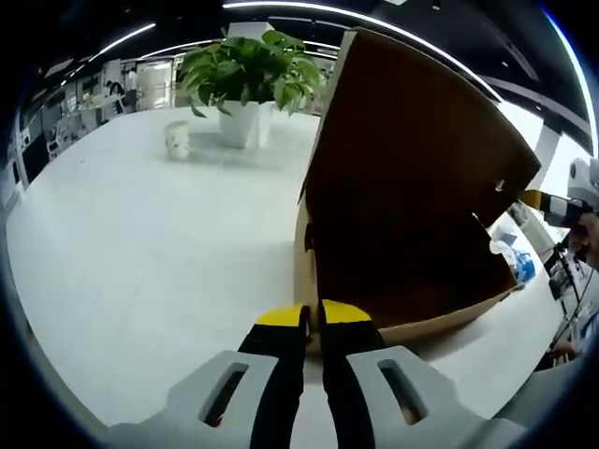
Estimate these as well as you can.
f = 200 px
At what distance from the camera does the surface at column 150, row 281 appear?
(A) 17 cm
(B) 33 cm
A
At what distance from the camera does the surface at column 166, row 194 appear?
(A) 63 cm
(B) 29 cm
B
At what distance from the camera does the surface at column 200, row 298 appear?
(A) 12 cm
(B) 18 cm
B
